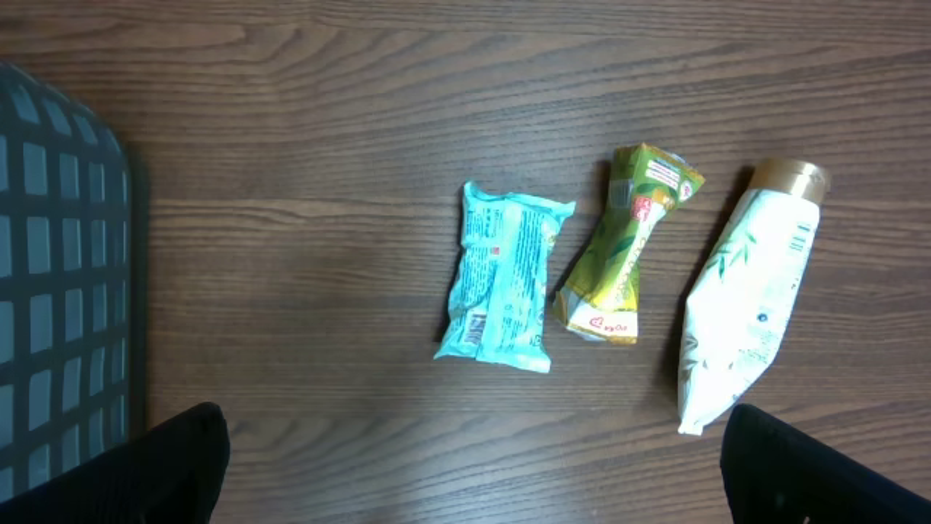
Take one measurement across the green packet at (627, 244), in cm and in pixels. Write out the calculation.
Physical size ~ 12.9 cm
Edges: (590, 338), (665, 152)
Size in pixels = sqrt((665 - 590)**2 + (338 - 152)**2) = 201 px
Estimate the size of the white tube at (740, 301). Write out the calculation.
Physical size ~ 20.3 cm
Edges: (696, 434), (787, 161)
Size in pixels = sqrt((787 - 696)**2 + (434 - 161)**2) = 288 px
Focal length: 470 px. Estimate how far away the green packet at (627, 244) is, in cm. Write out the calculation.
Distance from the camera = focal length * physical size / size in pixels = 470 * 12.9 / 201 = 30.2 cm
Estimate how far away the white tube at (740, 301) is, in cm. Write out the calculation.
Distance from the camera = focal length * physical size / size in pixels = 470 * 20.3 / 288 = 33.1 cm
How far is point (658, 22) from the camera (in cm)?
35.3
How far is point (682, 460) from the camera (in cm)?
37.4
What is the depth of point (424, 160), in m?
0.347
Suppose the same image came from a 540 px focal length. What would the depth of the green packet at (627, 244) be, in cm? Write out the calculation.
Distance from the camera = focal length * physical size / size in pixels = 540 * 12.9 / 201 = 34.7 cm
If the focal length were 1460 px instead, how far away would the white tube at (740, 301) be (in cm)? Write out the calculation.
Distance from the camera = focal length * physical size / size in pixels = 1460 * 20.3 / 288 = 102.9 cm
